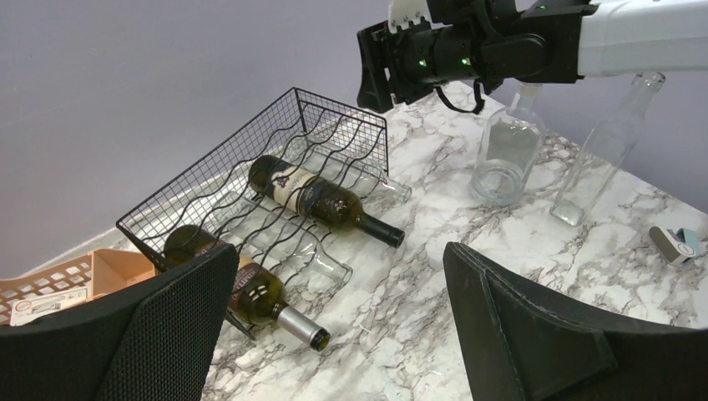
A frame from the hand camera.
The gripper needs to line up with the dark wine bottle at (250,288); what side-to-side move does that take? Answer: Around 5.3 inches left.
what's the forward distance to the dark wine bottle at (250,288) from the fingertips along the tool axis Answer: Roughly 5.6 inches ahead of the tips.
